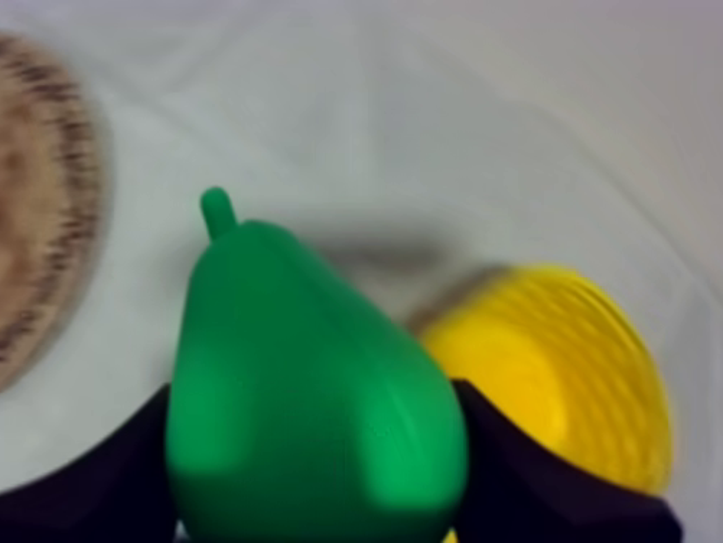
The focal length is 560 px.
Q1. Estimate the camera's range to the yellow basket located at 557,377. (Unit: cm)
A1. 38.1

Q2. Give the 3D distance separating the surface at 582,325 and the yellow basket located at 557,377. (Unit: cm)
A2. 6.6

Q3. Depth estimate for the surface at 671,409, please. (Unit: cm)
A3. 40.8

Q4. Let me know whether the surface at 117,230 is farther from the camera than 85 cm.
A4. No

